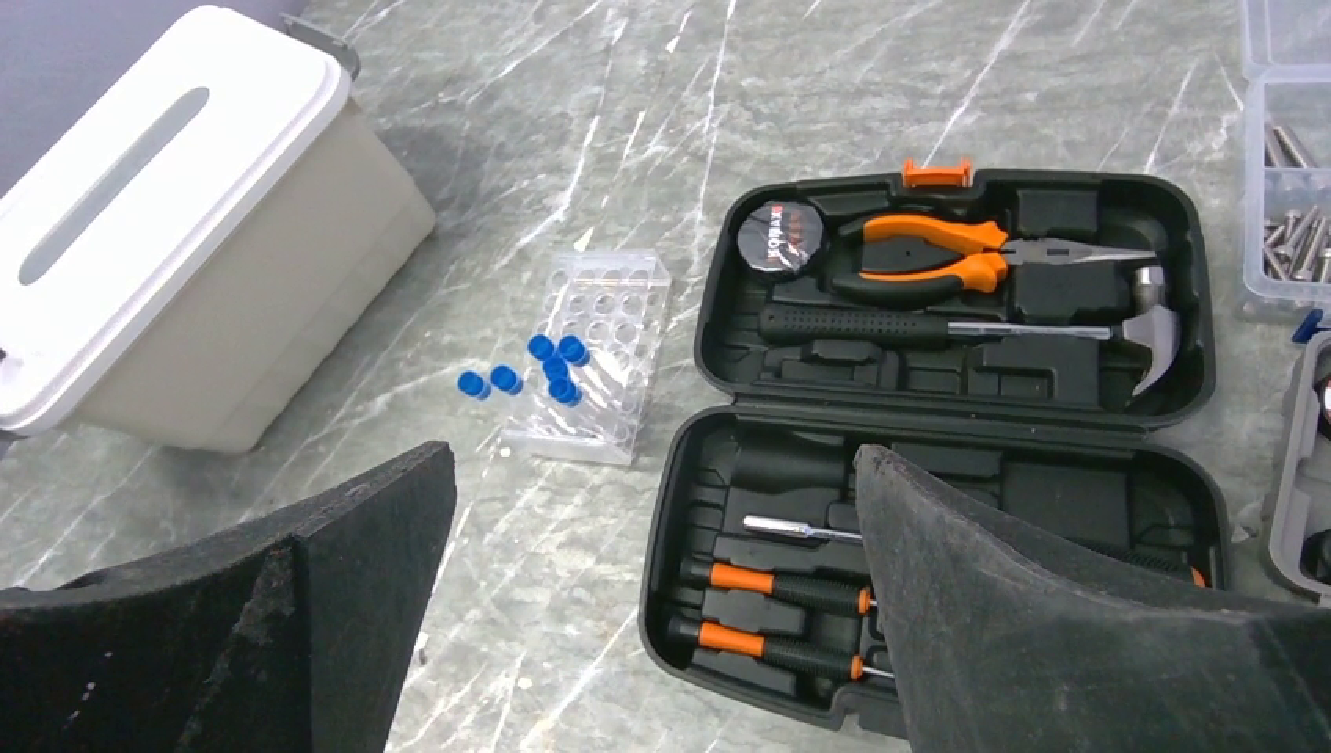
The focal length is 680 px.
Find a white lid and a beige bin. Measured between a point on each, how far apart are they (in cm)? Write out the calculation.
White lid: at (123, 210), depth ≈ 42.6 cm
Beige bin: at (218, 215), depth ≈ 40.4 cm
Difference across the image ≈ 7.7 cm
Depth difference = 42.6 − 40.4 = 2.2 cm
Total distance = √(difference across the image² + depth difference²) = √(7.7² + 2.2²) = 8.0 cm
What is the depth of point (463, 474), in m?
0.453
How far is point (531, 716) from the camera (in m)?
0.375
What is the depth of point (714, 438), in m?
0.390
